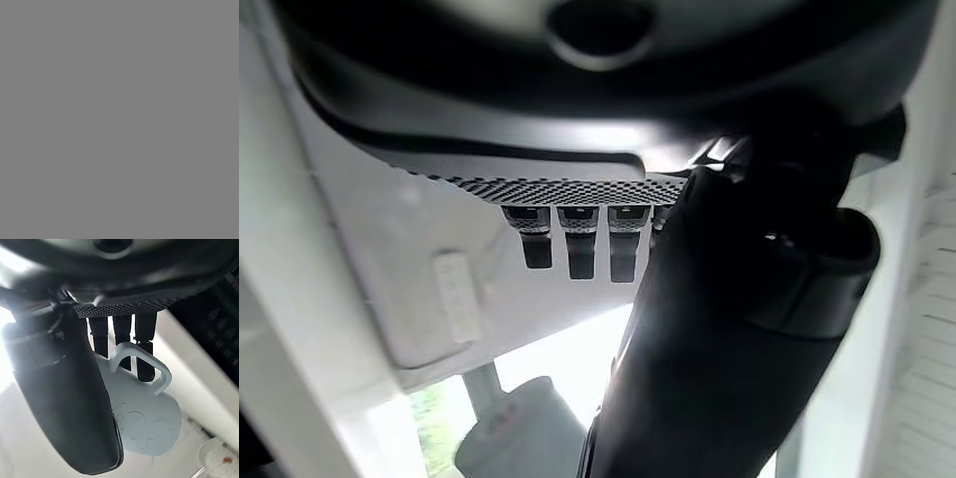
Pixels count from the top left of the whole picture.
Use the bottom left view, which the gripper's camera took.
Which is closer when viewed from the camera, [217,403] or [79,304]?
[79,304]

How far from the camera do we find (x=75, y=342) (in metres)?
0.07

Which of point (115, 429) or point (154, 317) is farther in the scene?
point (154, 317)

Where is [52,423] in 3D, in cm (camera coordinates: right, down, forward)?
(-3.3, 3.2, 7.2)

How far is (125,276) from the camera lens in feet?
0.18

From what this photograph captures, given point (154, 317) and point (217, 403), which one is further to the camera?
point (217, 403)

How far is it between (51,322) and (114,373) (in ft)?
0.21

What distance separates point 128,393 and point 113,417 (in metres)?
0.03

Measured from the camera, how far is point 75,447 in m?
0.08

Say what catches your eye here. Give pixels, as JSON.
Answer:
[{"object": "mug", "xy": [146, 413]}]

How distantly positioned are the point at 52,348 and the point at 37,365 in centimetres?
1.0

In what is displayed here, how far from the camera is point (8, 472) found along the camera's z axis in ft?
1.55

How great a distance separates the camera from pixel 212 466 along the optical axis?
21.36 inches

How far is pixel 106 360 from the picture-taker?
0.11 m

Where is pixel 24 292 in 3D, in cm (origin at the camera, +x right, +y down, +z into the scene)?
(-3.4, -2.3, 5.3)

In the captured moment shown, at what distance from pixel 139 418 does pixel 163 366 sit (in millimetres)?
44

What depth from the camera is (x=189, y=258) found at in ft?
0.17

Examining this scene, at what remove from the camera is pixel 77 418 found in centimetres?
7.4
